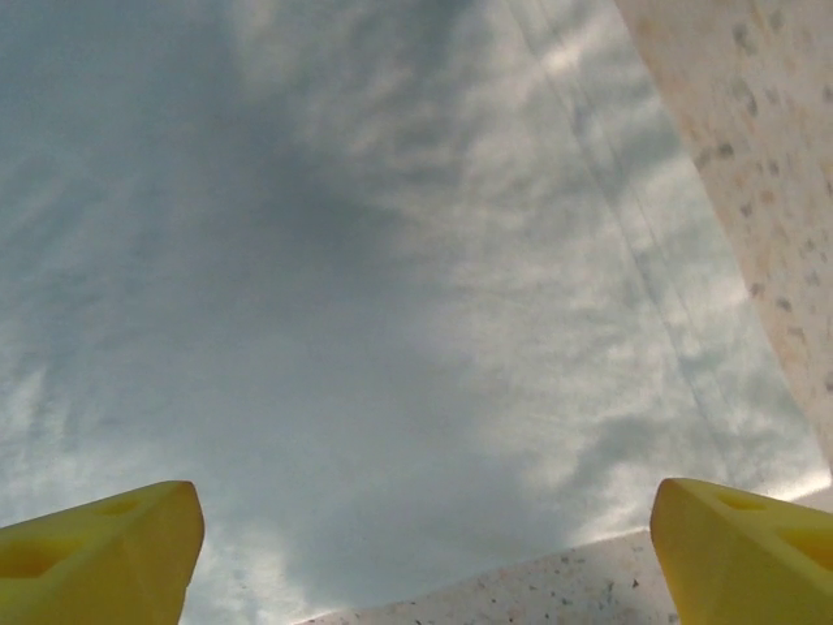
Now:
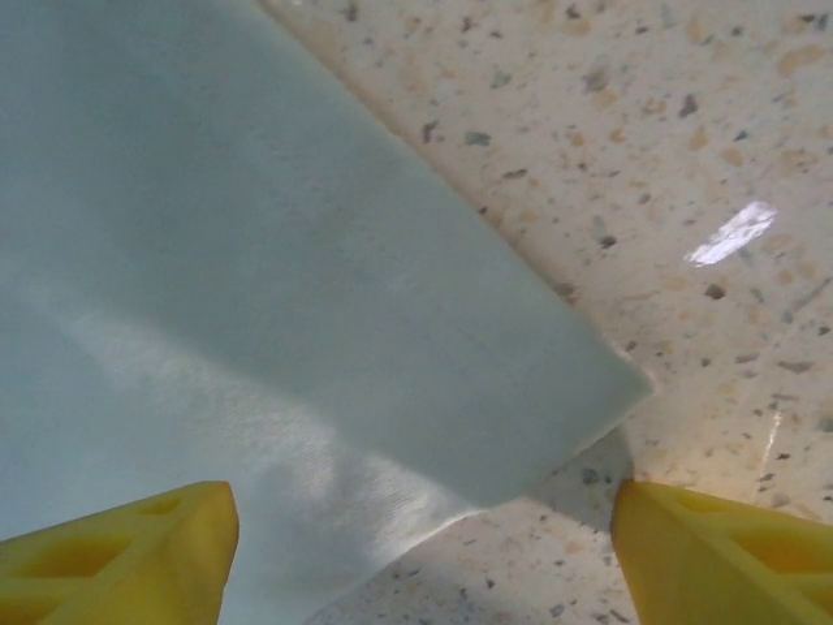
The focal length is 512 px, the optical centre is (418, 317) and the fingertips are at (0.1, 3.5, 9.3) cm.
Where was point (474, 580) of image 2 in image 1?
[624, 578]
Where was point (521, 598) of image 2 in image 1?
[652, 601]
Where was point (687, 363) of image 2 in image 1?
out of view
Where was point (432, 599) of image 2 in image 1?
[583, 585]
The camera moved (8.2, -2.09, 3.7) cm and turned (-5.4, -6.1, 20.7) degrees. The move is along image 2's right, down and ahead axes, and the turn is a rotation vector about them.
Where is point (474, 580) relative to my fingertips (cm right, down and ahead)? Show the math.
In image 1: (624, 578)
Lens distortion: small
Without the rotation = (624, 578) rotated by (5.4, 6.1, -20.7) degrees = (755, 434)
Shift in x = 755 - 474 = 281 px
Pixels from centre = 755 - 418 = 337 px
Depth = (focal length * move right - pixels from centre * move ahead) / shift = (512 * 8.2 - 337 * 3.7) / 281 = (4198.4 - 1246.9) / 281 = 2951.5 / 281 = 10.5 cm
Right of the camera = (x - centre x) * depth / focal length = (474 - 418) * 10.5 / 512 = 1.1 cm
Down from the camera = (y - centre y) * depth / focal length = (580 - 317) * 10.5 / 512 = 5.4 cm
Offset = (right, down, depth) - fingertips = (1.1, 5.4, 10.5) - (0.1, 3.5, 9.3) = (1.0, 1.9, 1.2) cm
Between the fingers? no
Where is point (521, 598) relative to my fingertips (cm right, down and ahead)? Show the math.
In image 1: (652, 601)
Lens distortion: small
Without the rotation = (652, 601) rotated by (5.4, 6.1, -20.7) degrees = (791, 447)
Shift in x = 791 - 521 = 270 px
Pixels from centre = 791 - 418 = 373 px
Depth = (focal length * move right - pixels from centre * move ahead) / shift = (512 * 8.2 - 373 * 3.7) / 270 = (4198.4 - 1380.1) / 270 = 2818.3 / 270 = 10.4 cm
Right of the camera = (x - centre x) * depth / focal length = (521 - 418) * 10.4 / 512 = 2.1 cm
Down from the camera = (y - centre y) * depth / focal length = (598 - 317) * 10.4 / 512 = 5.7 cm
Offset = (right, down, depth) - fingertips = (2.1, 5.7, 10.4) - (0.1, 3.5, 9.3) = (2.0, 2.2, 1.1) cm
Between the fingers? no
